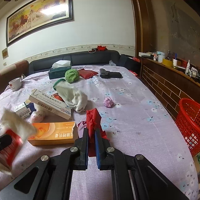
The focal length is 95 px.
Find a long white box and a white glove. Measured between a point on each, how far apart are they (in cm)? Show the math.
Long white box: pixel (50, 103), depth ≈ 20.6 cm
White glove: pixel (73, 95), depth ≈ 23.6 cm
Offset in the image plane ≈ 5.4 cm
Depth offset = 23.6 - 20.6 = 3.0 cm
Straight-line distance = √(offset in the image plane² + depth offset²) = √(5.4² + 3.0²) = 6.2 cm
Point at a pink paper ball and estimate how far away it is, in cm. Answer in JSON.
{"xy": [108, 102], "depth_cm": 25.5}
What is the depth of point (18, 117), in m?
0.122
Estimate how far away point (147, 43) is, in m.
0.912
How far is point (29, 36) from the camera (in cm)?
132.5
